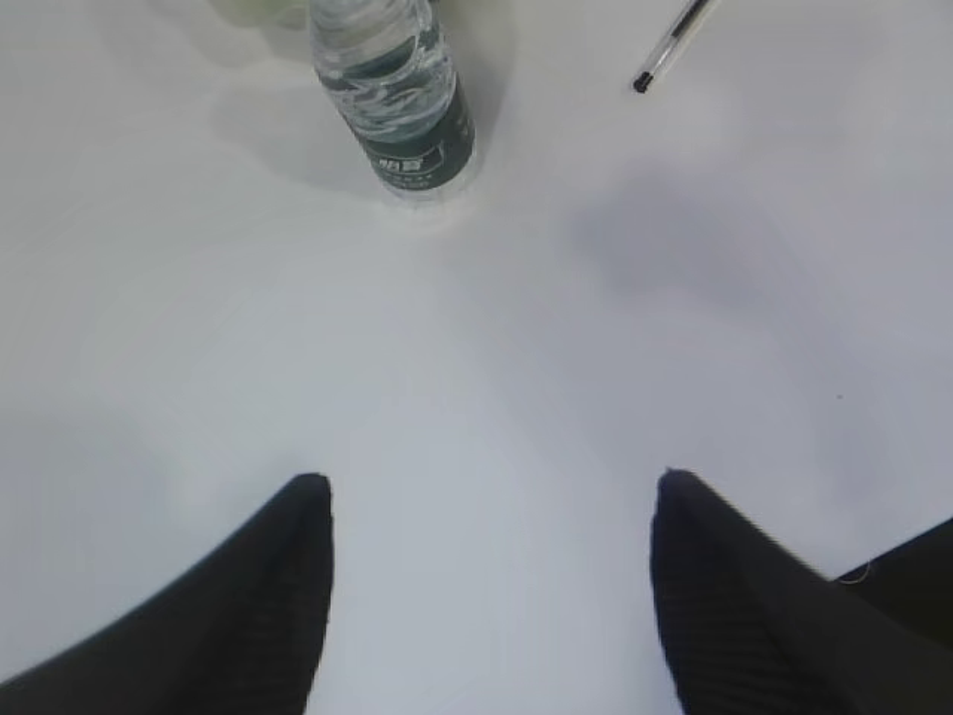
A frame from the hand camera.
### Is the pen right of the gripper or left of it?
Right

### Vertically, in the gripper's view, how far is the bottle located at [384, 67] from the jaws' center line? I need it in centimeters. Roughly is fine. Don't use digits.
Seven centimetres up

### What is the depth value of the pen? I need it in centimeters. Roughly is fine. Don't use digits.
Forty-two centimetres

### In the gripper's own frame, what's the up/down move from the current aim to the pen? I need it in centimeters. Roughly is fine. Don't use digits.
Seven centimetres up

